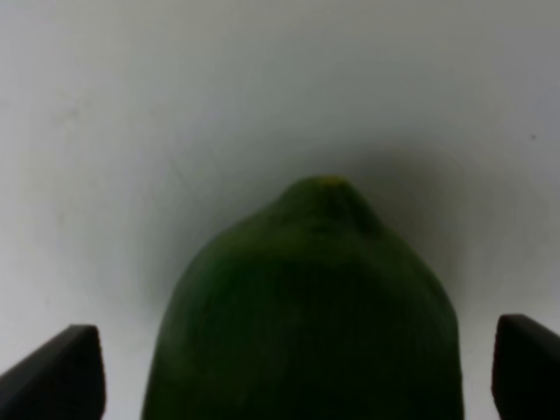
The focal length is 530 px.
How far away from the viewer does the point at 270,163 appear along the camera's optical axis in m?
0.131

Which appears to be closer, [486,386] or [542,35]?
[542,35]

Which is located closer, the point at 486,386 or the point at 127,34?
the point at 127,34

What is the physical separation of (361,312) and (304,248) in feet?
0.052

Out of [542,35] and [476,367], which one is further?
[476,367]

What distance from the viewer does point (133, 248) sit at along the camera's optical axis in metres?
0.137

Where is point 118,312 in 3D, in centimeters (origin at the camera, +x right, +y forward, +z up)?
(-4.3, 14.2, -2.7)

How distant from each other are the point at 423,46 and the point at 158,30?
0.198 ft

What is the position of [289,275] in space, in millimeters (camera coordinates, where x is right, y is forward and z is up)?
(1, 97, -12)

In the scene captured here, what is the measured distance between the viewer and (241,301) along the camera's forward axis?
0.098 meters

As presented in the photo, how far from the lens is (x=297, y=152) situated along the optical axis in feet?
0.426

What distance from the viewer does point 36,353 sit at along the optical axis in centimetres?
10.2

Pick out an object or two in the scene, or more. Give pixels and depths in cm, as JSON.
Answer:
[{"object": "green oval fruit", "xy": [306, 316], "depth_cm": 9.4}, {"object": "white worktop", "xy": [132, 87], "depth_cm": 12.5}]

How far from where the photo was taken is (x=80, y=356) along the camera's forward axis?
0.108 m

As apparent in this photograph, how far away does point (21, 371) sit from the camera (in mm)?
95

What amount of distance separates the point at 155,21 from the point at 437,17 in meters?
0.064

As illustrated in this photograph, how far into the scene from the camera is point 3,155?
0.129 metres

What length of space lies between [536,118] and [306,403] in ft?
0.288
